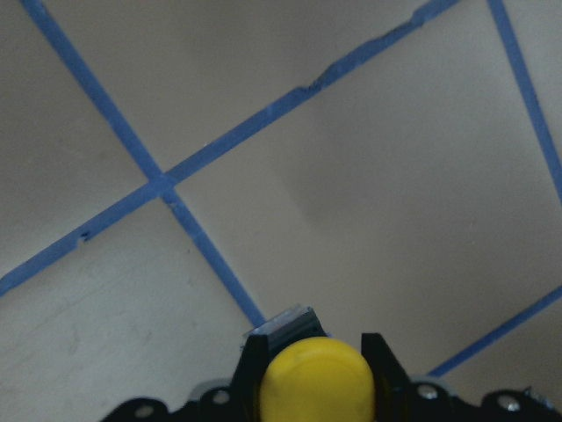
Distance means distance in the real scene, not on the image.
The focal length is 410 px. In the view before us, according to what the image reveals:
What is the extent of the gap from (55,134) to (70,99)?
0.071 ft

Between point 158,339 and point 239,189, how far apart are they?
0.113 meters

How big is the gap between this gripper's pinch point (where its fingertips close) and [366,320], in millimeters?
141

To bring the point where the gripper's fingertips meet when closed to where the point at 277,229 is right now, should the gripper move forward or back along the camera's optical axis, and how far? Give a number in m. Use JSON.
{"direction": "forward", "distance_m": 0.106}

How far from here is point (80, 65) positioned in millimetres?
226

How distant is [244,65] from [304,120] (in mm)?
48

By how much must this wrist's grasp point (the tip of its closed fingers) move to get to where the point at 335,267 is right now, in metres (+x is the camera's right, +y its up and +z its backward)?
(0.024, 0.019, -0.118)

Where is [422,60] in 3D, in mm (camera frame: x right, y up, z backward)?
(88, 95, -257)

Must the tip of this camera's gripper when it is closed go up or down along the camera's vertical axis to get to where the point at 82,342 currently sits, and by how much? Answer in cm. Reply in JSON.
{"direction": "down", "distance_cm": 2.6}

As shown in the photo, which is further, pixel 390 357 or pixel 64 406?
pixel 64 406

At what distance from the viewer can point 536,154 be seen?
28.4 centimetres

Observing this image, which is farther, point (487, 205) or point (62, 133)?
point (487, 205)

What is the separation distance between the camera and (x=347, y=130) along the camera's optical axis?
25.9 cm

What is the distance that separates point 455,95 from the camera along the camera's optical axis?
265 millimetres

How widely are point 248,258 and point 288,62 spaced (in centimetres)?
12.5

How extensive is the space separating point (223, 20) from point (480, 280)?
0.816 feet

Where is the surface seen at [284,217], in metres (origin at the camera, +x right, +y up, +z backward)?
(0.001, -0.004, -0.265)

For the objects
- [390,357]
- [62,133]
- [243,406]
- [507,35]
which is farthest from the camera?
[507,35]

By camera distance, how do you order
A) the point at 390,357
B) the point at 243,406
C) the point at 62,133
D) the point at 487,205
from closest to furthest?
the point at 243,406 → the point at 390,357 → the point at 62,133 → the point at 487,205

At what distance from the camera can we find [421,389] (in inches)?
4.38

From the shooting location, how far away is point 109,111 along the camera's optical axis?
23.4 centimetres

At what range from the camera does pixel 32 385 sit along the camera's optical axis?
0.261 metres

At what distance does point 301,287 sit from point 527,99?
19.8cm

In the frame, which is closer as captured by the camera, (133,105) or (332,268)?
(133,105)

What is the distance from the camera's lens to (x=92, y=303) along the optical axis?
10.08 inches

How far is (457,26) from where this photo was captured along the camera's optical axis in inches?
10.07

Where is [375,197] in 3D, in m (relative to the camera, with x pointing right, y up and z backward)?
(0.062, 0.009, -0.272)
